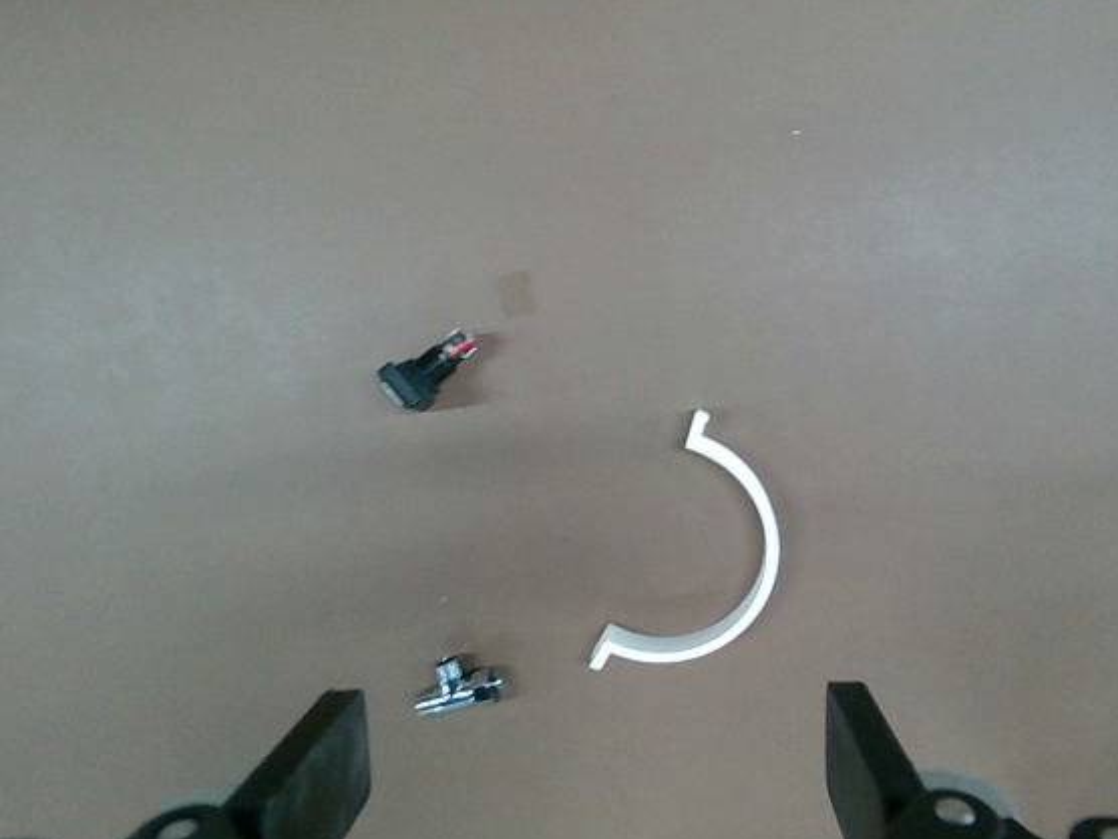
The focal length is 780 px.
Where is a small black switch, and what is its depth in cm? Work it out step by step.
Location: (427, 377)
Opposite edges: (388, 394), (470, 355)
Span in the image = √((470 - 388)² + (394 - 355)²) = 91 px
Physical span ≈ 6.0 cm
Depth = focal length × physical span / span in the image = 780 × 6.0 / 91 = 51.4 cm
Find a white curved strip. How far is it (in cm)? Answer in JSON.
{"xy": [771, 562], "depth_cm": 53.1}
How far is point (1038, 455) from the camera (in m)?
0.526
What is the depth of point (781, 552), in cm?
54.4
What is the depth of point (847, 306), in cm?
52.4
